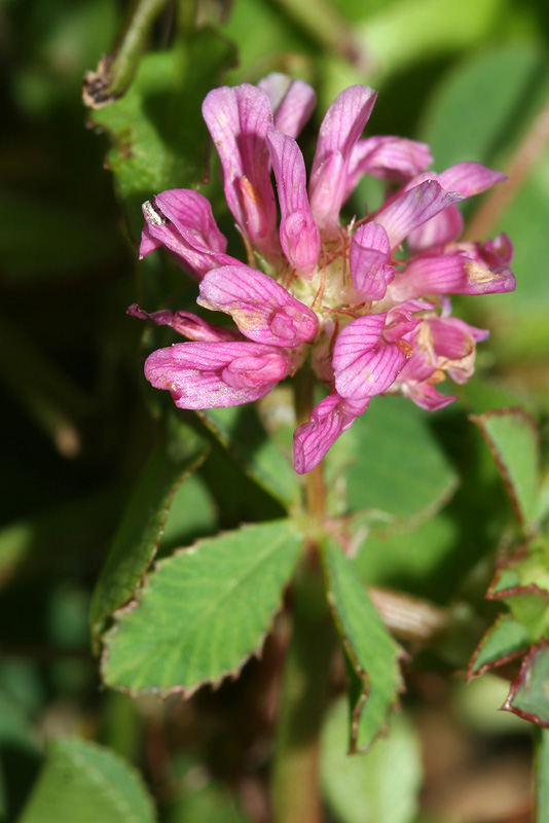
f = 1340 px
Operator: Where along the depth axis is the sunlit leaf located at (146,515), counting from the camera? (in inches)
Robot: 3in
